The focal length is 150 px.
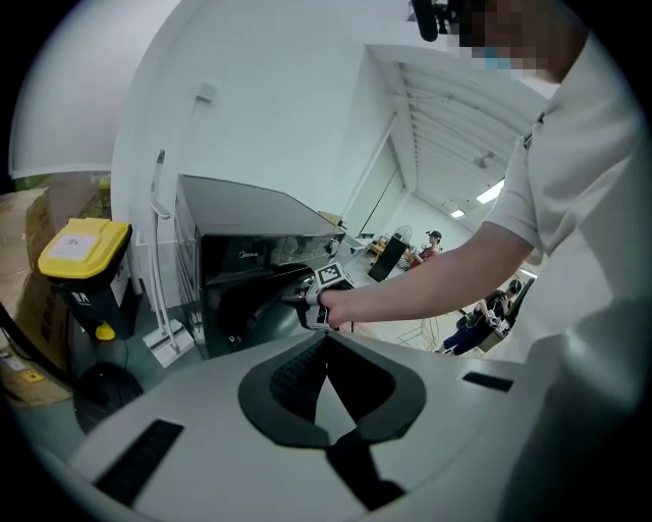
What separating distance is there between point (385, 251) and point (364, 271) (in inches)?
26.86

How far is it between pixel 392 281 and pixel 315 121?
1.350 metres

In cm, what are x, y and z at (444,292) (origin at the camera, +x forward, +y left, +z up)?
(21.9, -19.9, -5.4)

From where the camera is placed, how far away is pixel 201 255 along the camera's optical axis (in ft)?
0.828

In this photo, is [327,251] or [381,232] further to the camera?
[381,232]

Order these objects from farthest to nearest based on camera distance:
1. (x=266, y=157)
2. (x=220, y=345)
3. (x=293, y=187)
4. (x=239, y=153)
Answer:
(x=293, y=187), (x=266, y=157), (x=239, y=153), (x=220, y=345)

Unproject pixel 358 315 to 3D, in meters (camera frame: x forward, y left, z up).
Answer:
(0.292, -0.063, -0.111)

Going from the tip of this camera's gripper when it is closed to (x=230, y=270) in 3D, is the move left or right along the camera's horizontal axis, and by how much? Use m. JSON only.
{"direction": "left", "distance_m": 0.230}

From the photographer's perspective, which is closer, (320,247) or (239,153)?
(320,247)

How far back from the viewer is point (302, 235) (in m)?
0.441

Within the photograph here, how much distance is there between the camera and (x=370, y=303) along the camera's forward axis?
28.1 centimetres

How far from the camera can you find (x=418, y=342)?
6.890 feet

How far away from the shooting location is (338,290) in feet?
1.167

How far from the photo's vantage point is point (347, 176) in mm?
1801

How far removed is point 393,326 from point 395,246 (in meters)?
1.752

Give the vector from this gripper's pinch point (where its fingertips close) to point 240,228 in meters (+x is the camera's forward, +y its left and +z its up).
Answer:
(0.203, 0.198, 0.123)

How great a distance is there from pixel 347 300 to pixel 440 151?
3.343 meters

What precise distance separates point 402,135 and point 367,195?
1289 mm

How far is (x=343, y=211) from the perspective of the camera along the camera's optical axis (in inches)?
88.69

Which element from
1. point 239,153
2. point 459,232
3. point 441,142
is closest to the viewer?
point 239,153

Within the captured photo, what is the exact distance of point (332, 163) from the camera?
144.4 centimetres

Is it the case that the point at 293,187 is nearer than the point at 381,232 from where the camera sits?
Yes

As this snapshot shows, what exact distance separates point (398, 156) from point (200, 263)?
3846 mm

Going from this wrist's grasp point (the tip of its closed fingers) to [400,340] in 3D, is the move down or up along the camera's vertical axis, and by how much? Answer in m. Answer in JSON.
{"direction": "down", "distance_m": 1.134}

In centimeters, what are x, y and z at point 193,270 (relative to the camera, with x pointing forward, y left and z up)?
(29.7, 31.6, -2.5)

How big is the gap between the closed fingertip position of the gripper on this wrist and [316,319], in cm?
25.7

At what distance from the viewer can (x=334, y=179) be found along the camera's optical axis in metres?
1.645
